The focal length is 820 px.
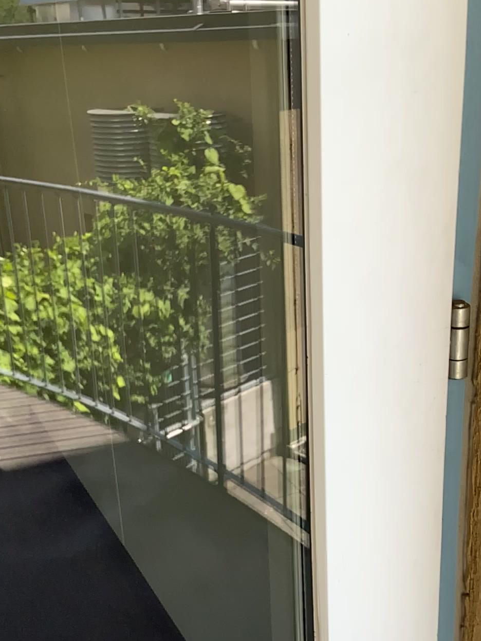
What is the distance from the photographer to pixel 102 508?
8.77ft

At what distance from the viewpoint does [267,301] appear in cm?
117

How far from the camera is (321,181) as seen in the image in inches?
23.9

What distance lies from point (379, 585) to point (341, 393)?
0.20 metres

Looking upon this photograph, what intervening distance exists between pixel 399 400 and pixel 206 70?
97cm

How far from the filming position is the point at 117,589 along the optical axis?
8.24ft

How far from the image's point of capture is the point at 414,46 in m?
0.60

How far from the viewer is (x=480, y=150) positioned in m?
0.67

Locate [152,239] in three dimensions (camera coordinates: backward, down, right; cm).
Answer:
(-183, -18, -19)

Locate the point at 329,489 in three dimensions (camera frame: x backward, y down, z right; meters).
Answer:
(-0.68, 0.14, 0.07)

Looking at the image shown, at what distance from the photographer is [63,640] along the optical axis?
7.54ft

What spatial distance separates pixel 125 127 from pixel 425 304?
1.39 metres

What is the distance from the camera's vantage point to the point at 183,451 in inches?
77.8

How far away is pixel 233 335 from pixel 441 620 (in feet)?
2.72

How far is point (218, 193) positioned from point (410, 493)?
90 cm

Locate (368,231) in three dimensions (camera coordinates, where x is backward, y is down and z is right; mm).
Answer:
(-630, -68, 97)

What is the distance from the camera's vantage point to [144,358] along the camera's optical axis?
78.6 inches

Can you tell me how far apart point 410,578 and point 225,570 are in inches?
45.0
